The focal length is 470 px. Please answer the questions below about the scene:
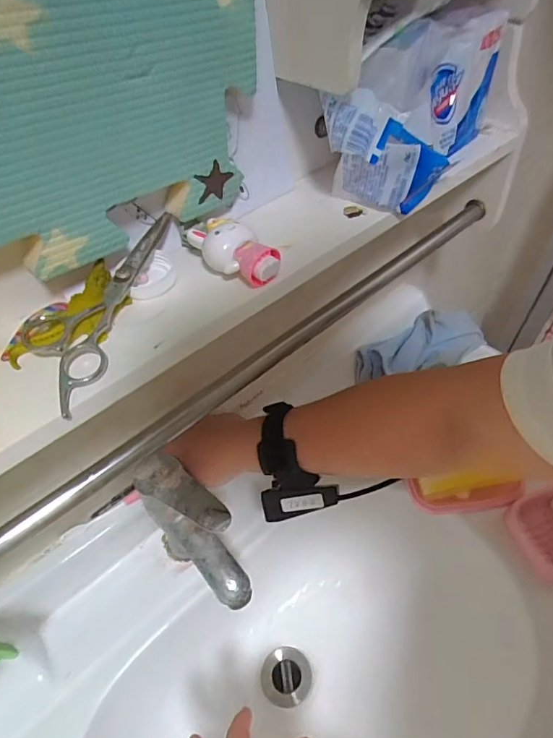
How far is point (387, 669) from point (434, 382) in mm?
368

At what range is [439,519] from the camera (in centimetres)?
55.5

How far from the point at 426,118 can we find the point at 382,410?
23.4 centimetres

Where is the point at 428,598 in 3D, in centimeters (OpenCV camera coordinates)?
(17.5, 26.5, 54.1)

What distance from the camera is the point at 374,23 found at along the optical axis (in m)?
0.342

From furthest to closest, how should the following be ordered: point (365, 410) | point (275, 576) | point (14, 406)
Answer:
point (275, 576)
point (365, 410)
point (14, 406)

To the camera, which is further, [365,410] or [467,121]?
[467,121]

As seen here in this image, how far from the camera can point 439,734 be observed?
1.539 ft

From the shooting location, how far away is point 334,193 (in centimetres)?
38.9

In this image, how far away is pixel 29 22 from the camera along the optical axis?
0.213 meters

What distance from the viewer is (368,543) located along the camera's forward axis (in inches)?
23.18

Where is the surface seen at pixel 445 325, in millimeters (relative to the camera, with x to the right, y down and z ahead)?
(241, -62, 665)

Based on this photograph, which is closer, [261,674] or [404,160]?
[404,160]

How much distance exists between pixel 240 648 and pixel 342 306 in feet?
1.395

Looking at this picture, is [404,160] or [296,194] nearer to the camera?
[404,160]

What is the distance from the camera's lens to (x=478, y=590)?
0.515 meters

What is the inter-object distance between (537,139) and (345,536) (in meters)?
0.690

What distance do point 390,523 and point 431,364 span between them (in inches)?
8.91

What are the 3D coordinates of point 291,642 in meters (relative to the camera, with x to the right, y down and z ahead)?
(0.019, 0.332, 0.574)

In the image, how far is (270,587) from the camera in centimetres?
59.4

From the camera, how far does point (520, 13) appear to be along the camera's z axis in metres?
0.396

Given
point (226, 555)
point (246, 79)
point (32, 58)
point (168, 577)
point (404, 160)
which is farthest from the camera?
point (168, 577)

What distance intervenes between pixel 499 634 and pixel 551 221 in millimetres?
746
